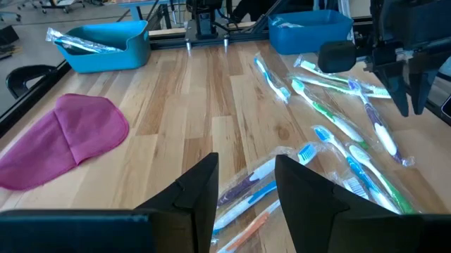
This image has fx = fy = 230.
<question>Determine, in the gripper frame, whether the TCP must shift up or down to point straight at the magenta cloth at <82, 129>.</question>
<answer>down</answer>
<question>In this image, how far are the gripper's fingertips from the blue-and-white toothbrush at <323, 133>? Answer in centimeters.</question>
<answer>25.6</answer>
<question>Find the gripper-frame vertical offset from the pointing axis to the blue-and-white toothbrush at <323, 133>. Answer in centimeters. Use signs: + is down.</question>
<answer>6.4</answer>
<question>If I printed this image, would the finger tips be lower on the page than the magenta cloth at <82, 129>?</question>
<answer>yes</answer>
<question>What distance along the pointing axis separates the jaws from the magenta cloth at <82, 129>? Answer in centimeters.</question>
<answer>25.8</answer>
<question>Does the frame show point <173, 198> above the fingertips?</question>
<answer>no</answer>
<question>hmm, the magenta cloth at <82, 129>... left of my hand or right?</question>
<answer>left</answer>
